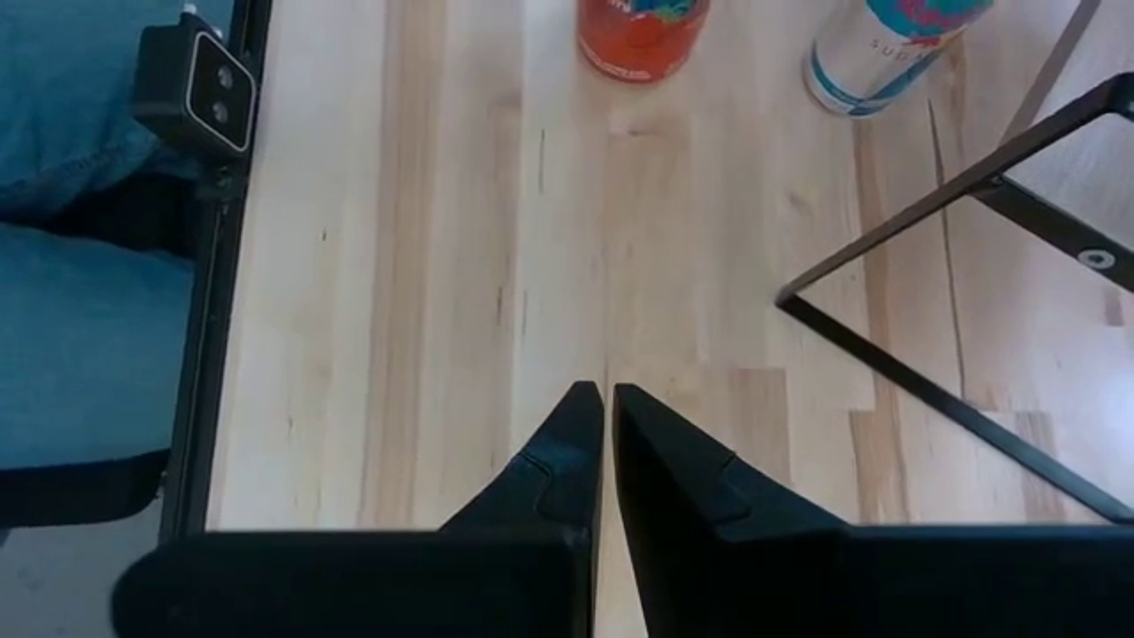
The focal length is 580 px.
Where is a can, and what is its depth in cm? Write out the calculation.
Position in the image: (640, 34)
Opposite edges: (578, 41), (695, 41)
Span in the image = 695 - 578 = 117 px
Real span ≈ 5.9 cm
Depth = focal length · real span / span in the image = 580 · 5.9 / 117 = 29.2 cm
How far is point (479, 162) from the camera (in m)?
0.30
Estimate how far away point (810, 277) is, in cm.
25.4
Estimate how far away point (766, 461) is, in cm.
27.5
